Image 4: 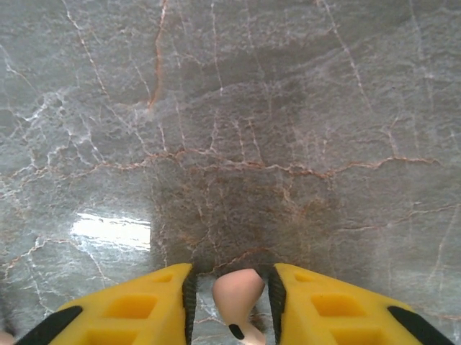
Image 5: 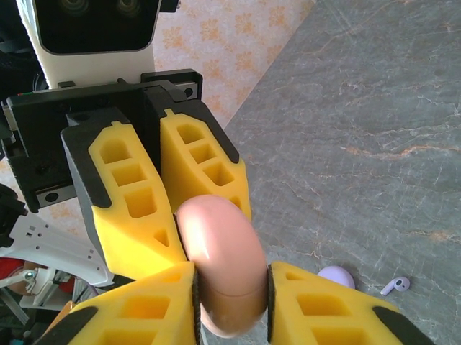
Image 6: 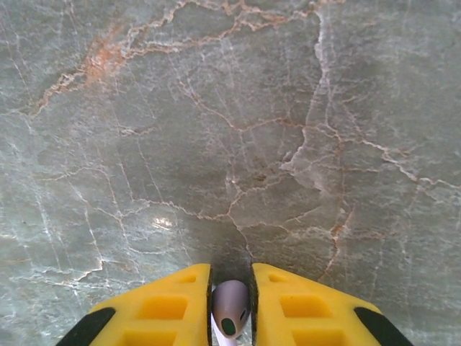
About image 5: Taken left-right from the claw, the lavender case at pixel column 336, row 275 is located 0.124 m right.
